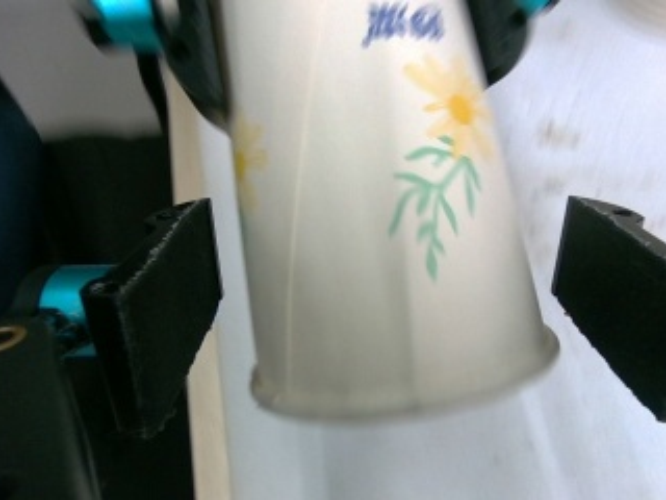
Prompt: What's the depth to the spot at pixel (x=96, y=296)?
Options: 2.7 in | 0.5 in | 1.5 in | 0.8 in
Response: 2.7 in

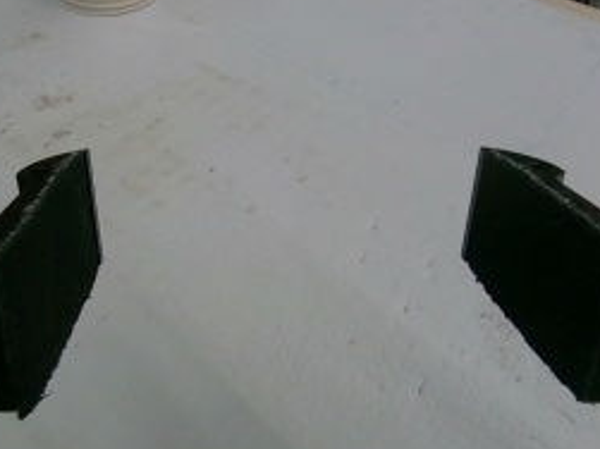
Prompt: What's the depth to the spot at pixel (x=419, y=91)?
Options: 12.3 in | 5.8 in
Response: 12.3 in

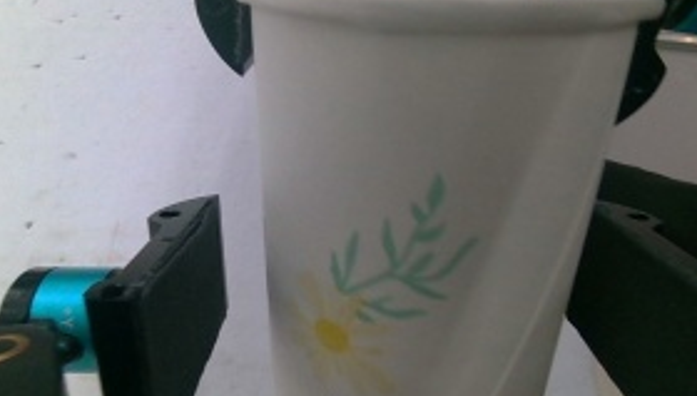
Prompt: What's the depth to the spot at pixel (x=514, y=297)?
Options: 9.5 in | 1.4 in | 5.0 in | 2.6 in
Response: 2.6 in

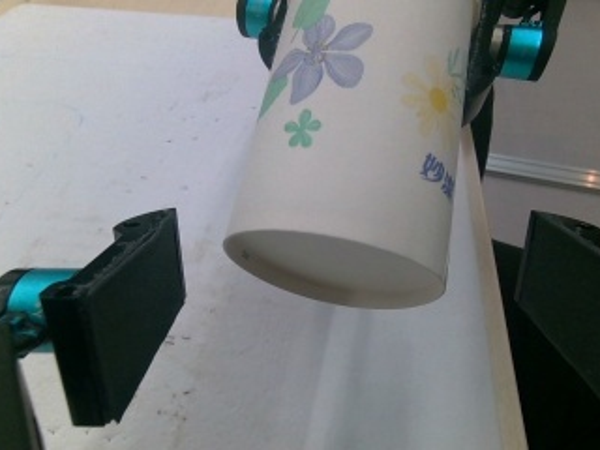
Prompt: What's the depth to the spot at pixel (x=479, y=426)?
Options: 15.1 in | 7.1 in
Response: 7.1 in

